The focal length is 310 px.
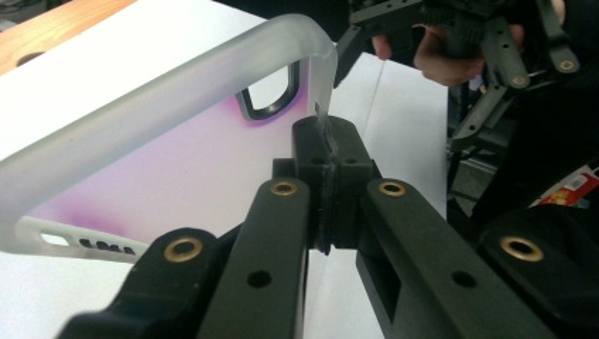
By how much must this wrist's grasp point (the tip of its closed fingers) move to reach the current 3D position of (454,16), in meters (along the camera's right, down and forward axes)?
(0.097, -0.097, 0.093)

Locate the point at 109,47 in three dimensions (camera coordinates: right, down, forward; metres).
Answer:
(-0.247, -0.159, 0.395)

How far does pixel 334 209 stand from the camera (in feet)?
0.307

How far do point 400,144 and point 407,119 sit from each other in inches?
2.20

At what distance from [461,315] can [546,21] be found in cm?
21.3

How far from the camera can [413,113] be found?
42.7 centimetres

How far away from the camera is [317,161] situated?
0.093m

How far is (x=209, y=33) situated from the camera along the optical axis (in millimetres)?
456

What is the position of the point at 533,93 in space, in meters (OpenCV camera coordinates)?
(0.135, -0.044, 0.176)

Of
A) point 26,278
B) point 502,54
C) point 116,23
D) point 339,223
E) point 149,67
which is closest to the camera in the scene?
point 339,223

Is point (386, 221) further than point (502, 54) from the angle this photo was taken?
No

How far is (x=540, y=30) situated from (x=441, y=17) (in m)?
0.058

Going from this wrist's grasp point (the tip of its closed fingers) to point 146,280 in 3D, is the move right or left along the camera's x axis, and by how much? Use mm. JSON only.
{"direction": "left", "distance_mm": 33}

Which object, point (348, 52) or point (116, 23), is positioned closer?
point (348, 52)

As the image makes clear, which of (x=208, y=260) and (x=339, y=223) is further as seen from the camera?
(x=339, y=223)

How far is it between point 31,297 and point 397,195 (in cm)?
26.4

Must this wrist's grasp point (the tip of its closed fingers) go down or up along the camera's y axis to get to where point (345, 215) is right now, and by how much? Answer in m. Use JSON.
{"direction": "down", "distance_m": 0.018}

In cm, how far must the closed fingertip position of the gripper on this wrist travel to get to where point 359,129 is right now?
29.0

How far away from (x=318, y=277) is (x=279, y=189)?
7.69 inches

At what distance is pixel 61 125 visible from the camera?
0.306m

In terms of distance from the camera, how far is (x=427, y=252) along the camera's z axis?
0.060 metres

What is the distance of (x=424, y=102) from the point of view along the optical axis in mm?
449

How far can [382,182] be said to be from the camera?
0.084 m

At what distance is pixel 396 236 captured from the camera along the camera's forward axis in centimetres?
6.5

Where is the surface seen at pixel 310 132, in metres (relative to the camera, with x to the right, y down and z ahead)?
(0.004, -0.014, 0.113)

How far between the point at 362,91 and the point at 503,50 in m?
0.265

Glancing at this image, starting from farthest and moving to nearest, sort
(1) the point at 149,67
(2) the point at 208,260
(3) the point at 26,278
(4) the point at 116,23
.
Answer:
(4) the point at 116,23, (1) the point at 149,67, (3) the point at 26,278, (2) the point at 208,260
